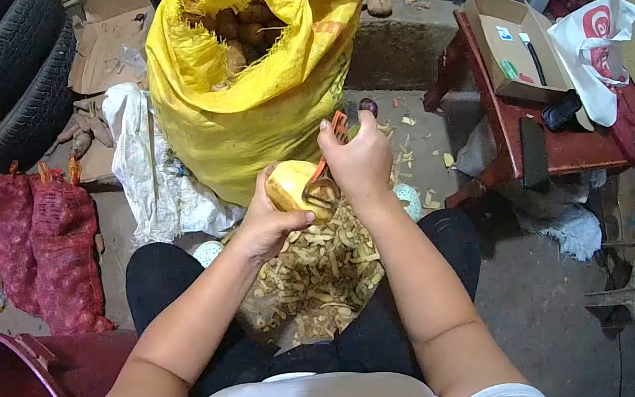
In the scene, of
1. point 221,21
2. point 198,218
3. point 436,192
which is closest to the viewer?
point 221,21

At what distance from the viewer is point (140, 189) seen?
647 millimetres

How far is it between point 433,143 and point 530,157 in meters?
0.478

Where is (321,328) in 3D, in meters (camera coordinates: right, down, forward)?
(0.020, 0.367, 0.813)

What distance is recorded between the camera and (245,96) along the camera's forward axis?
470mm

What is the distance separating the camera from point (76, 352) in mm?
389

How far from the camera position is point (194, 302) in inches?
12.61

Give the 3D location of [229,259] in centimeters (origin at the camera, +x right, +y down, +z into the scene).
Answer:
(-10.2, 7.4, 34.6)

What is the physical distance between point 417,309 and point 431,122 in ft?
2.690

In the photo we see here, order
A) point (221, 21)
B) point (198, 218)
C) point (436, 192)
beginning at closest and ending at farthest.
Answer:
point (221, 21), point (198, 218), point (436, 192)

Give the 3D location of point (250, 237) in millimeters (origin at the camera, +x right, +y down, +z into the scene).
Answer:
(-76, 45, 347)

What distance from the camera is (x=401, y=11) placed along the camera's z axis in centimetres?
71.4

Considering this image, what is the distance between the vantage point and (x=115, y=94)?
2.106 feet

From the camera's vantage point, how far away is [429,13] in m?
0.716

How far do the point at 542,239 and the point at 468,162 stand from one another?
0.429 meters

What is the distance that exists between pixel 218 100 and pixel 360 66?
0.578 metres

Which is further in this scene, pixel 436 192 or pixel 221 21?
pixel 436 192

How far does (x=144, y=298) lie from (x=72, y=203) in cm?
60.4

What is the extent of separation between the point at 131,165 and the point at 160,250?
312 mm

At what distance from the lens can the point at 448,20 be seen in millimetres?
716

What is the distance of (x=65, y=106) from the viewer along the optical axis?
77.1 centimetres
